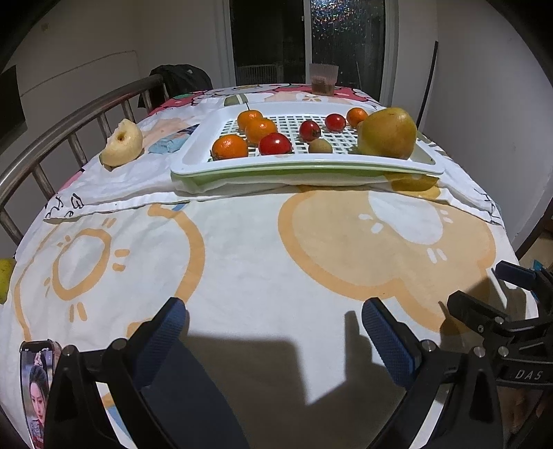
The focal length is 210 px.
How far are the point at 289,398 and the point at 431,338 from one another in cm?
10.1

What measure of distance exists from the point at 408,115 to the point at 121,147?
40.5 cm

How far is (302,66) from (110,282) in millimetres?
2222

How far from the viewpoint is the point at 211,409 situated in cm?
8.6

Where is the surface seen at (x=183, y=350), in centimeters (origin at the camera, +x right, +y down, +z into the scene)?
(-5.6, 6.9, 11.0)

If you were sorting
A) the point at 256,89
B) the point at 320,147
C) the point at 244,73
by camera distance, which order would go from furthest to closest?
1. the point at 244,73
2. the point at 256,89
3. the point at 320,147

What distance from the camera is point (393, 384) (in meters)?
0.089

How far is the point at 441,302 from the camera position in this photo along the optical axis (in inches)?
4.69

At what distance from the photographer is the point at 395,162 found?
6.90 inches

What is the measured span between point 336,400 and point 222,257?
126 mm

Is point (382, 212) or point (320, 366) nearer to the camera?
point (320, 366)

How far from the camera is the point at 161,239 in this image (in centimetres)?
17.1

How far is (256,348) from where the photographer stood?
0.370 ft

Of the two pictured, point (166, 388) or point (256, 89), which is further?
point (256, 89)

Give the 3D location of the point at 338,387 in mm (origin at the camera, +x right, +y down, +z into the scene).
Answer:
(37, 84, 94)

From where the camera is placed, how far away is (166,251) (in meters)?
0.163

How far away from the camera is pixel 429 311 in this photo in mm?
117

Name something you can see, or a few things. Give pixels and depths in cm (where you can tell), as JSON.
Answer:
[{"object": "large yellow-green pear", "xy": [387, 133], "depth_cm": 17.8}, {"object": "white slotted tray", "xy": [304, 165], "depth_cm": 17.8}, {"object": "phone", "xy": [36, 390]}, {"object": "plastic cup", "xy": [323, 78], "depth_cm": 47.4}, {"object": "pale cut fruit", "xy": [122, 142], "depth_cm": 25.7}, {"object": "patterned cloth", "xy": [259, 259], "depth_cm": 15.7}]
